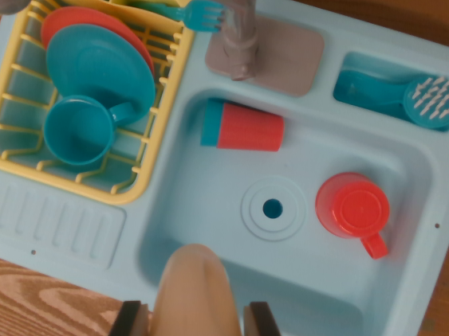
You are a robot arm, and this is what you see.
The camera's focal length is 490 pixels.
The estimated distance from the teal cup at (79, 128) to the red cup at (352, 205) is 24.8 cm.
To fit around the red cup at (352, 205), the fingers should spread 6.0 cm.
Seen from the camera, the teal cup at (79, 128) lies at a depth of 44.9 cm.
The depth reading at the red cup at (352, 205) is 39.6 cm.
